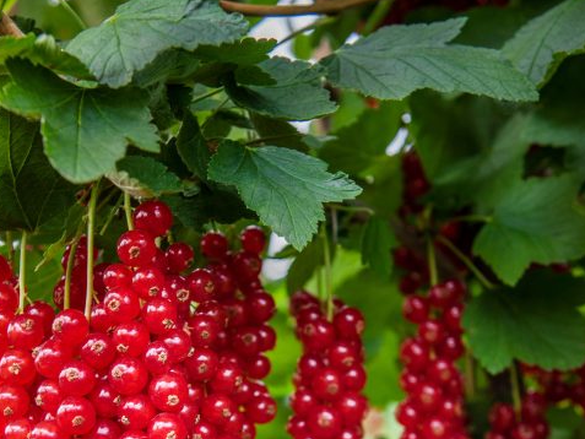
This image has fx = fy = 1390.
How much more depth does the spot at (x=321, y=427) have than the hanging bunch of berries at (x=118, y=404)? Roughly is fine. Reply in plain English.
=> Something like 0.05 metres.
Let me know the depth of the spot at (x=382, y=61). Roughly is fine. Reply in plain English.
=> Somewhere near 0.35 metres.
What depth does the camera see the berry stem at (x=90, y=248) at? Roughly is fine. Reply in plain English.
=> It's roughly 0.30 metres from the lens.
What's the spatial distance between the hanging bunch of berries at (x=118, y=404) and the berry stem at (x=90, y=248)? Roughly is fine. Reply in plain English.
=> That's roughly 0.03 metres.
